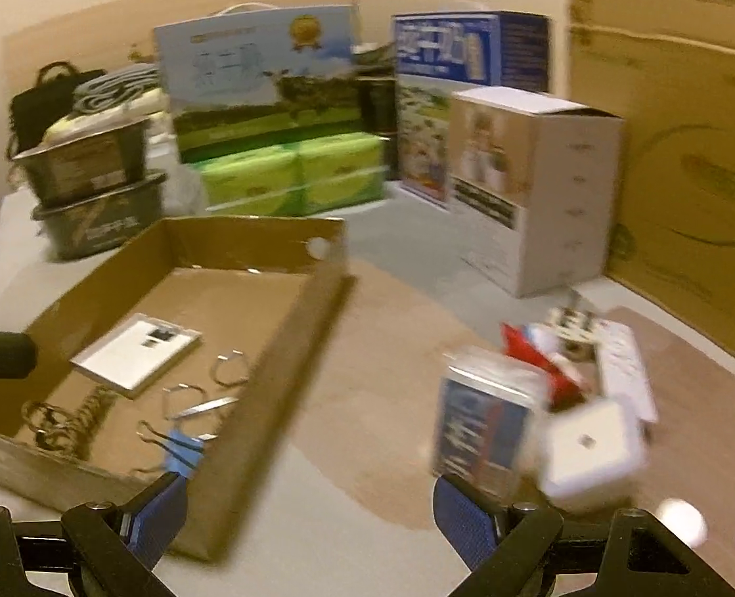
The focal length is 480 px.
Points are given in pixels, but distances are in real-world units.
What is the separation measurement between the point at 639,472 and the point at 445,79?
52.0cm

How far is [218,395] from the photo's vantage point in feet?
1.157

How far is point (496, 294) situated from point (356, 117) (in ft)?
1.236

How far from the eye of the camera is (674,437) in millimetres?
301

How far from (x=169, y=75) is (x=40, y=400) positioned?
43.7cm

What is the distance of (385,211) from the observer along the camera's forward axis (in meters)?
0.677

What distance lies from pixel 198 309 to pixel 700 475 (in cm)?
45.5

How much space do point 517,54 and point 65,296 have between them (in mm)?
529

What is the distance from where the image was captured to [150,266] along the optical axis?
0.494 m

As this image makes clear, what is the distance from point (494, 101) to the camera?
432 mm

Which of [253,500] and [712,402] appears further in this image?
[712,402]

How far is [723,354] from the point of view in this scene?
0.383m

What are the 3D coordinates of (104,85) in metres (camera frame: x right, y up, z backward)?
(-0.665, 0.590, -1.077)

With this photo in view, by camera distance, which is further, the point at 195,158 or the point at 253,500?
the point at 195,158

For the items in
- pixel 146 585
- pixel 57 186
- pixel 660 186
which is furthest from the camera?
pixel 57 186

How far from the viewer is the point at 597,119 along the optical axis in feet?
1.347

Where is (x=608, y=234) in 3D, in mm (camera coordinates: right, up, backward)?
(263, 76, -488)

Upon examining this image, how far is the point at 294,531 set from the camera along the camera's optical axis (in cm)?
25.2

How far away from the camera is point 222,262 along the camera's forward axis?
52.5 centimetres

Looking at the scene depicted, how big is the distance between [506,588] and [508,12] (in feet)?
1.843

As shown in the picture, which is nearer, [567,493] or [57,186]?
[567,493]

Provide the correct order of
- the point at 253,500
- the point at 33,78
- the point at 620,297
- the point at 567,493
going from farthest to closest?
the point at 33,78, the point at 620,297, the point at 253,500, the point at 567,493

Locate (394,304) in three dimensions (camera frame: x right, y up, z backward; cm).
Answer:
(2.5, -0.5, -46.4)
